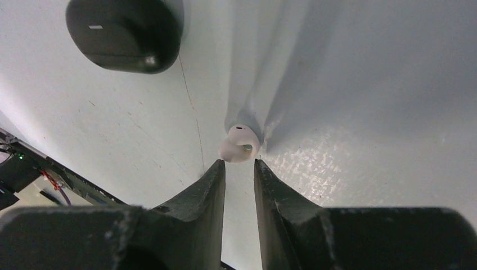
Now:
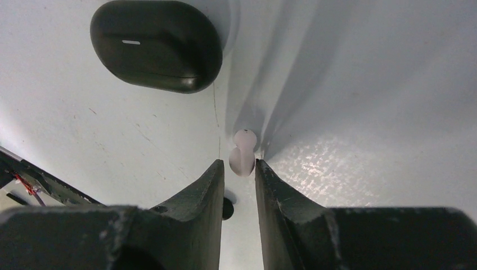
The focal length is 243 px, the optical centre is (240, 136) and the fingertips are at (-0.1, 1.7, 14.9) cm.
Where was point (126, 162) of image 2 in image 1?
[126, 152]
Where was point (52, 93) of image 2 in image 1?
[58, 89]
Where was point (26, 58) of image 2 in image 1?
[33, 57]
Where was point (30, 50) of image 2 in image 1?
[35, 49]
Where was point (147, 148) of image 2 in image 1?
[140, 137]
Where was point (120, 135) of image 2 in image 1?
[116, 125]
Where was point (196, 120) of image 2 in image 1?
[175, 104]
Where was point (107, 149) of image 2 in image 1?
[109, 140]
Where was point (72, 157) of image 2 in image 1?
[84, 150]
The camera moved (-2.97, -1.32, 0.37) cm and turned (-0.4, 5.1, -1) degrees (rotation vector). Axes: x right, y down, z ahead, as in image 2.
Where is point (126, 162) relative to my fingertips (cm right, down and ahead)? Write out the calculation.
Match in image 1: (126, 152)
Lens distortion: small
Corrected for the turn = (126, 152) rotated by (0.4, -5.1, 1) degrees = (98, 149)
Shift in x = 98 - 126 = -28 px
Pixels from centre = 98 - 240 = -142 px
Depth = (focal length × move right - pixels from centre × move ahead) / shift = (243 × (-2.97) - (-142) × 0.37) / (-28) = (-721.71 - (-52.54)) / (-28) = -669.17 / (-28) = 23.9 cm
Right of the camera ≈ -11.3 cm
Down from the camera ≈ 2.7 cm
From the fingertips = (right, down, depth) - fingertips = (-11.3, 2.7, 23.9) - (-0.1, 1.7, 14.9) = (-11.2, 1.0, 9.0) cm
Is that point where the fingertips would close? no
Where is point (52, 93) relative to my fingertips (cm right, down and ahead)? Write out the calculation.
Match in image 1: (58, 89)
Lens distortion: small
Corrected for the turn = (58, 89) rotated by (0.4, -5.1, 1) degrees = (22, 80)
Shift in x = 22 - 52 = -30 px
Pixels from centre = 22 - 240 = -218 px
Depth = (focal length × move right - pixels from centre × move ahead) / shift = (243 × (-2.97) - (-218) × 0.37) / (-30) = (-721.71 - (-80.66)) / (-30) = -641.05 / (-30) = 21.4 cm
Right of the camera ≈ -16.8 cm
Down from the camera ≈ -3.8 cm
From the fingertips = (right, down, depth) - fingertips = (-16.8, -3.8, 21.4) - (-0.1, 1.7, 14.9) = (-16.7, -5.5, 6.5) cm
Is that point where the fingertips would close? no
